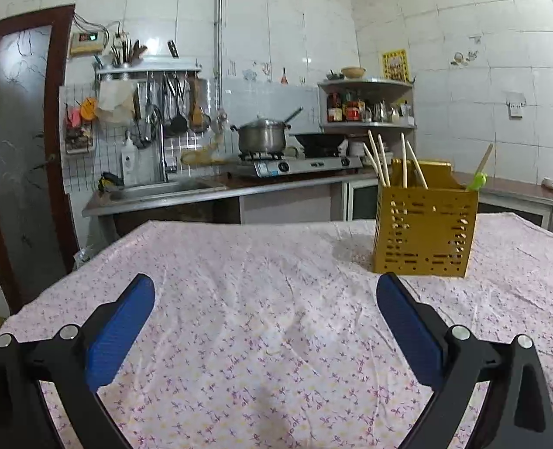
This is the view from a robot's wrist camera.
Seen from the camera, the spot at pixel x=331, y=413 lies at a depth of 0.162 meters.
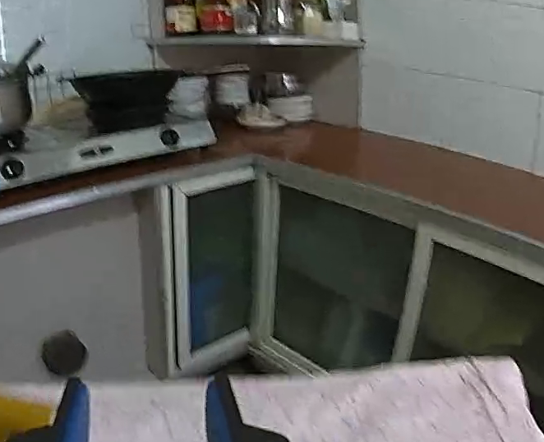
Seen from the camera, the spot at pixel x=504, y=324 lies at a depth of 1.016 meters.
